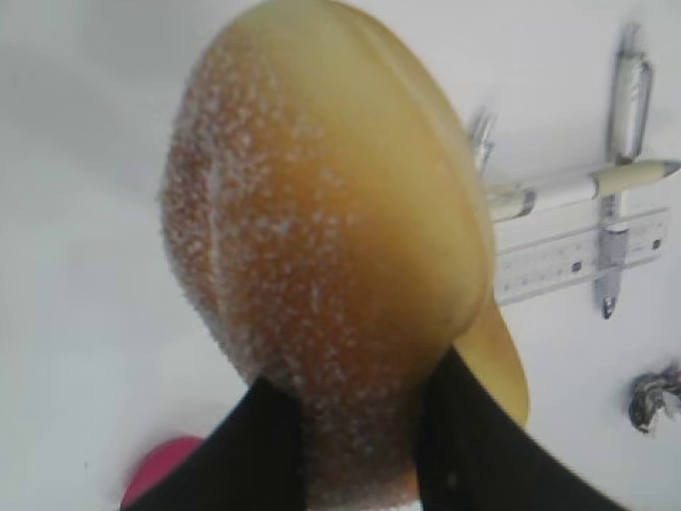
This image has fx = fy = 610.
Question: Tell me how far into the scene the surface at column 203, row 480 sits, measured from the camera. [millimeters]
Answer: 74 millimeters

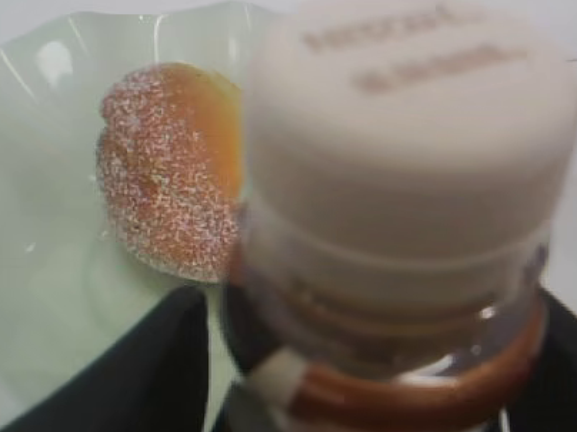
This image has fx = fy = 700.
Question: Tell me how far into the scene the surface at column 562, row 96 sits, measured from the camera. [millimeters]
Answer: 361 millimeters

